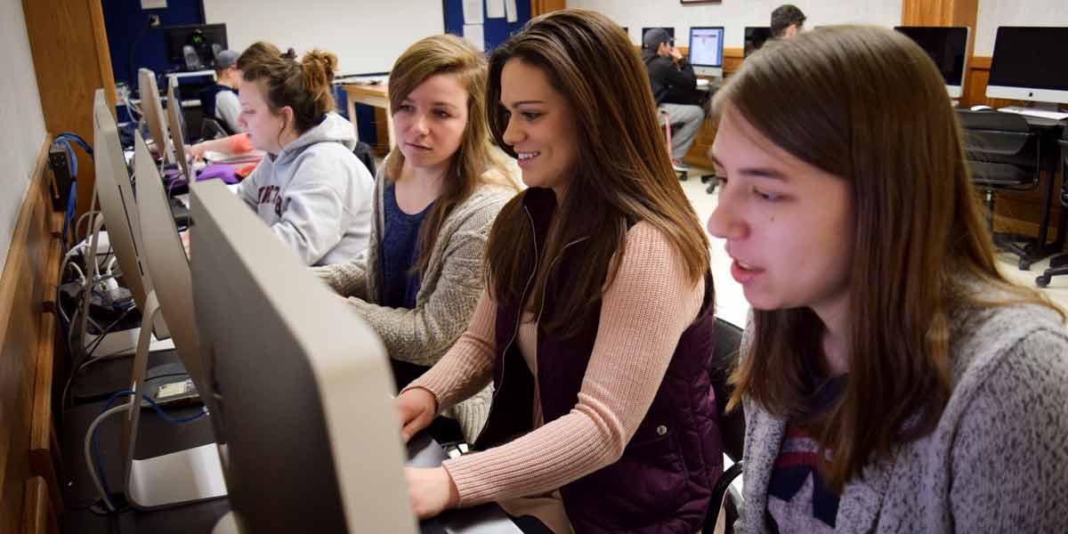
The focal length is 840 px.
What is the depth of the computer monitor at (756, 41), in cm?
644.1
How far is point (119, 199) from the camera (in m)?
1.36
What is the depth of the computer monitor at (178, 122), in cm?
306.8
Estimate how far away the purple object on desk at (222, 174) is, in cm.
311.5
